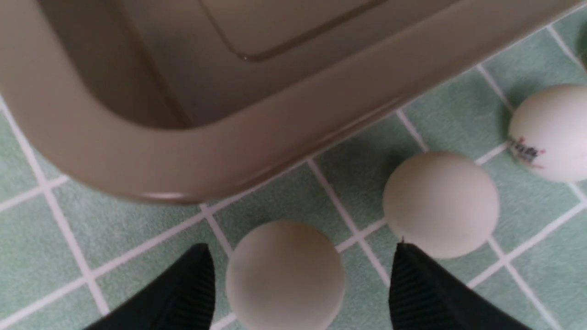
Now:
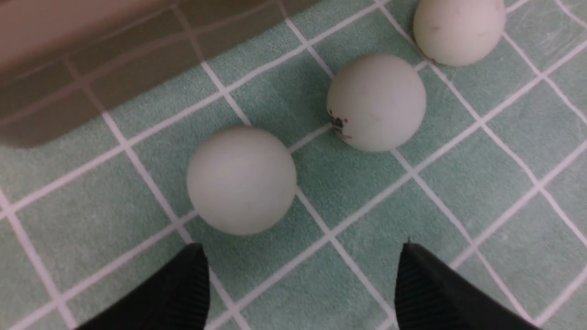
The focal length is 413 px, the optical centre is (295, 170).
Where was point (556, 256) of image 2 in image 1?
out of view
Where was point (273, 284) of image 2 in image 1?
hidden
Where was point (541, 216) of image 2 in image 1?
out of view
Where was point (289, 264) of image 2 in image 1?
hidden
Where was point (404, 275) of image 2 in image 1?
on the gripper
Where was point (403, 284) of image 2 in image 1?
on the gripper
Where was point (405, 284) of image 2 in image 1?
on the gripper
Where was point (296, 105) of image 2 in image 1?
[468, 125]
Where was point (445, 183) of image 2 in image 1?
out of view
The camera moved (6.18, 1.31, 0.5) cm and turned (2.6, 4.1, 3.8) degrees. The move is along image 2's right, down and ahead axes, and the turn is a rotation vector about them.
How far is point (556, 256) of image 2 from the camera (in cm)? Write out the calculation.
Same point in image 1: out of view, so can't triangulate
Estimated depth ≈ 18.1 cm
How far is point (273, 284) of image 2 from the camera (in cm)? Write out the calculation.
Same point in image 1: hidden, so can't triangulate
Estimated depth ≈ 15.6 cm
